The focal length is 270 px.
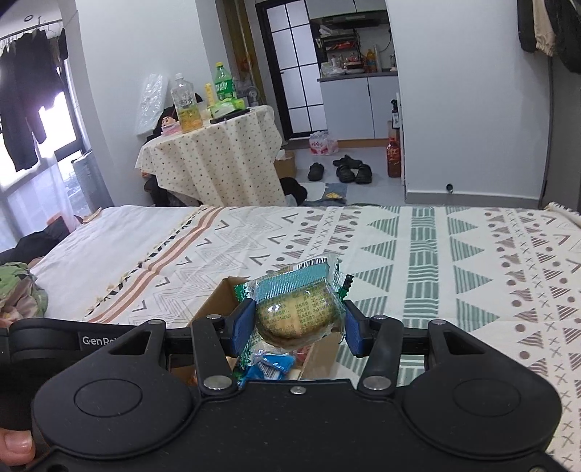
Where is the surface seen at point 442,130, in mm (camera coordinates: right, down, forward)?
(800, -597, 1257)

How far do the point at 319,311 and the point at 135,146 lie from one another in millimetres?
1830

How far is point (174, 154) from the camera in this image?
33.61 inches

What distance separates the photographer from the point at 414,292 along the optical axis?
0.39 metres

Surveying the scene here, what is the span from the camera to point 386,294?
39.9 cm

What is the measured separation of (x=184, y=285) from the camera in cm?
51.5

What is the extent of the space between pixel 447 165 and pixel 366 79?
1360 mm

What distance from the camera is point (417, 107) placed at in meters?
1.26

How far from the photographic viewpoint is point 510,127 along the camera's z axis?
1.03 metres

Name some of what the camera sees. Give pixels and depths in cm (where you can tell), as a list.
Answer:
- box (218,301): 33.4 cm
- teal band (292,284)
- floor (332,173): 208.0 cm

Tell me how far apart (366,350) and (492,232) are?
0.51 meters

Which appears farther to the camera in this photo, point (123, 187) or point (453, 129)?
point (123, 187)

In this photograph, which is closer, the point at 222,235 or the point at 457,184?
the point at 222,235

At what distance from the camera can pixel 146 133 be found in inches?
58.26

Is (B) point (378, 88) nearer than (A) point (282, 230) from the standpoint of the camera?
No

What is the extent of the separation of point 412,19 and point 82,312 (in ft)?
5.84

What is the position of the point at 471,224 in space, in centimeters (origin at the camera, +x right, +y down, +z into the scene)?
(36.7, -3.0, 48.8)

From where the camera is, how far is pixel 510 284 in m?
0.33
